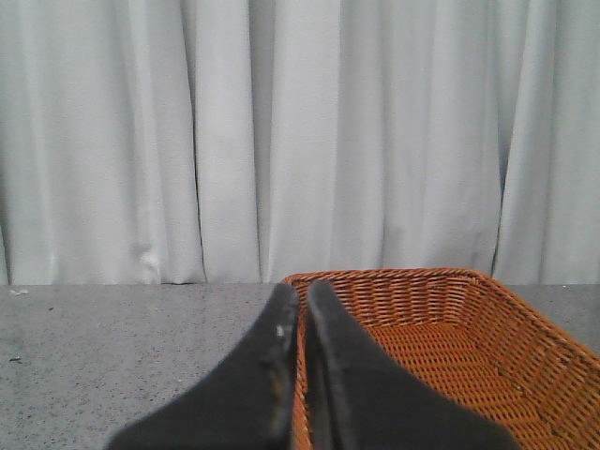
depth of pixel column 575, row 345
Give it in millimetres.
Its depth is about 377 millimetres.
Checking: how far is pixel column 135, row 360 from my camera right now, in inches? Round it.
I'd estimate 19 inches.
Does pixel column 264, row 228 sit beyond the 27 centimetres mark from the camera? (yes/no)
yes
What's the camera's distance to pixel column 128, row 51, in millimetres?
Close to 613 millimetres.
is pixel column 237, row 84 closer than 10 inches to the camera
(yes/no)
no
